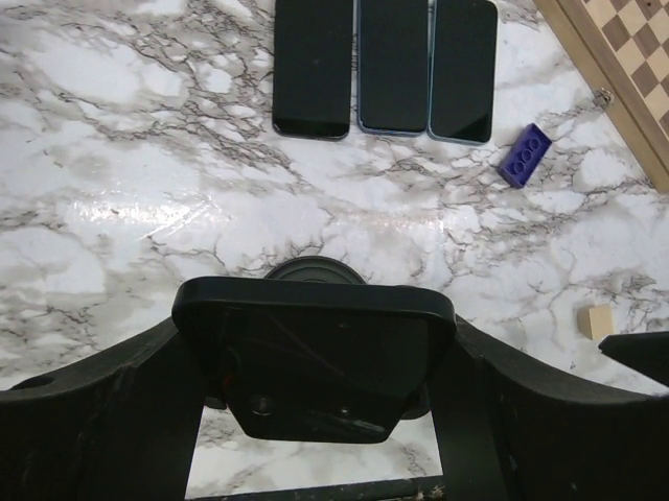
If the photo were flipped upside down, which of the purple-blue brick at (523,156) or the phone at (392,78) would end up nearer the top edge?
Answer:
The purple-blue brick.
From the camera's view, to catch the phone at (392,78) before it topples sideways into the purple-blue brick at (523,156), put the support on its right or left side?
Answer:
Right.
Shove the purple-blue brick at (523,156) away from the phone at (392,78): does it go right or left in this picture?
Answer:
Right.
